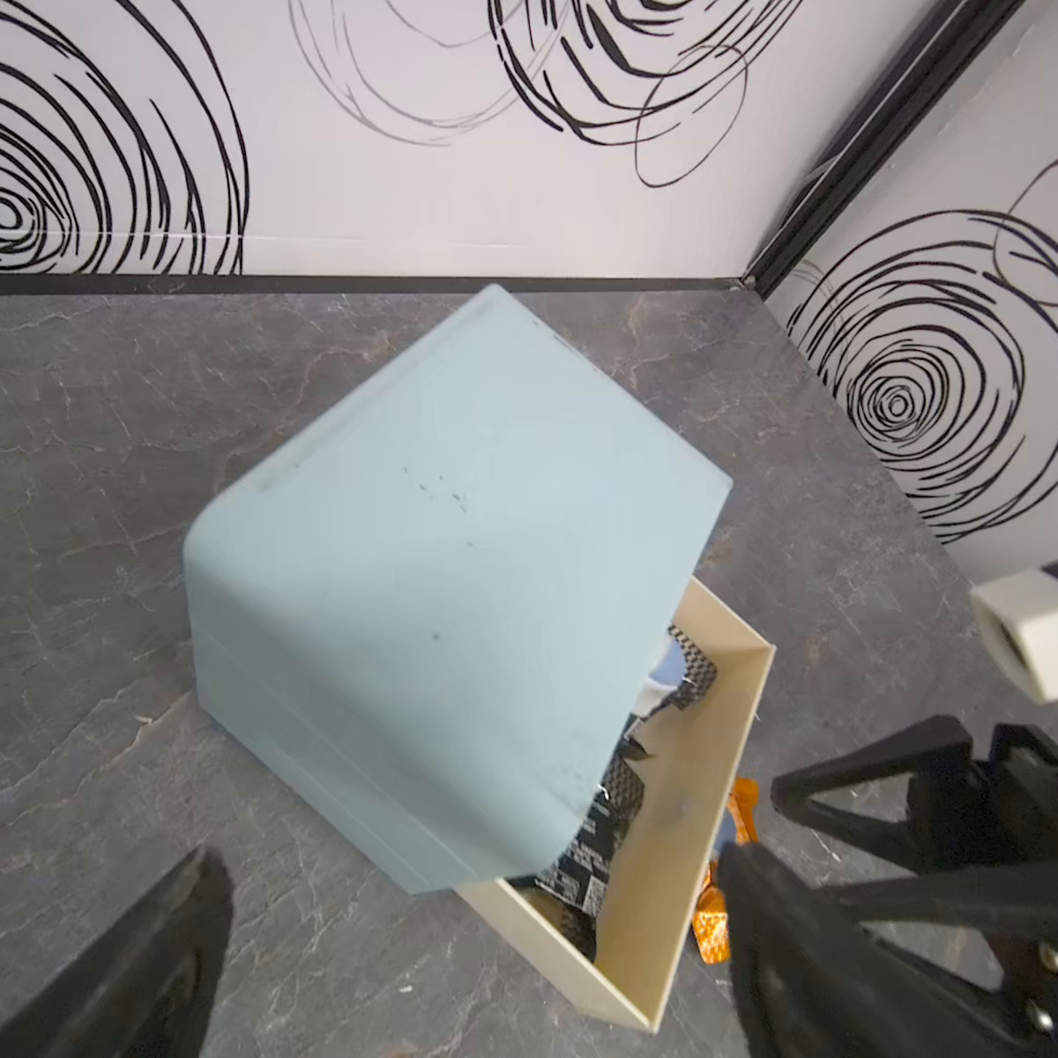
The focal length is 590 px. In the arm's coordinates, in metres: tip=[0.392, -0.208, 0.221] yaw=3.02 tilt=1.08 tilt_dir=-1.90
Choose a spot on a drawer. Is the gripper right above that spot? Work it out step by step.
Drawer: pixel (693, 740)
Where the gripper would land: (298, 918)
Error right in the picture ≈ 0.165 m
Error up in the picture ≈ 0.068 m
Picture right, in the arm's axes = (cos(yaw), sin(yaw)) = (cos(3.02), sin(3.02)) = (-0.993, 0.121)
Picture up, in the arm's axes = (-sin(yaw), cos(yaw)) = (-0.121, -0.993)
Move = error right * picture right + error up * picture up = 0.165 * (-0.993, 0.121) + 0.068 * (-0.121, -0.993) = (-0.172, -0.048) m
Target = tip + move = (0.392, -0.208) + (-0.172, -0.048) = (0.220, -0.256) m
Distance to move = sqrt((-0.172)^2 + (-0.048)^2) = 0.179 m
Lined up (within 0.02 m)? 0.179 >= 0.02, so no
